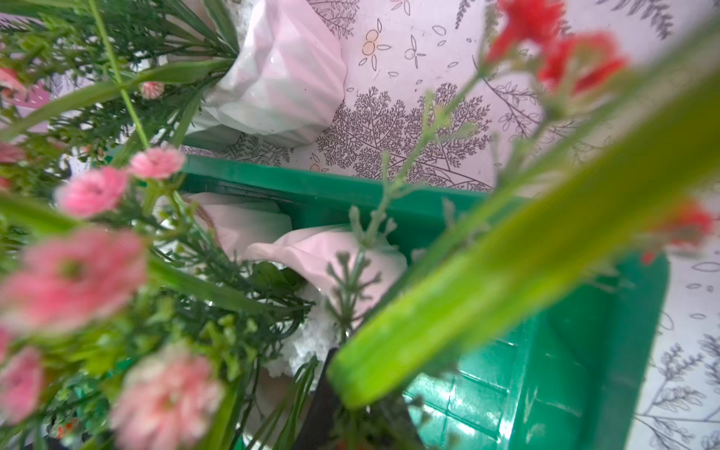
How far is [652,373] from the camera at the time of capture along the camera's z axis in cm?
12.2

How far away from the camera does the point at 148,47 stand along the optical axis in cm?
11.7

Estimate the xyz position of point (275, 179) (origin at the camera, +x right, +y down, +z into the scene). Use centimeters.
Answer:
(-4.7, -2.3, 14.7)

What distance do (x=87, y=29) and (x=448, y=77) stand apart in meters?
0.179

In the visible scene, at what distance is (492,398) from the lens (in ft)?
0.490

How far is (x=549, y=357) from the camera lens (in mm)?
138

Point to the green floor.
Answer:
(545, 369)

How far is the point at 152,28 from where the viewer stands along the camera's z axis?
0.115 metres

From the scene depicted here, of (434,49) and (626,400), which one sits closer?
(626,400)

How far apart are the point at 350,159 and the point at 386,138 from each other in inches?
1.19

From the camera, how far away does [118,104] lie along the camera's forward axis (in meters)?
0.114

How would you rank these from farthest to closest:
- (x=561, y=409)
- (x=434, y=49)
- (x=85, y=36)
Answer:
(x=434, y=49), (x=561, y=409), (x=85, y=36)

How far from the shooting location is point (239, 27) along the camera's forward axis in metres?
0.155

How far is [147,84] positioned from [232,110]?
0.042 m

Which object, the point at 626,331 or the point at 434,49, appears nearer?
the point at 626,331

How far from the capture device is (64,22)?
9.8 centimetres

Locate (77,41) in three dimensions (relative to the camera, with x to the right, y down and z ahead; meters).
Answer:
(-0.112, -0.067, 0.101)
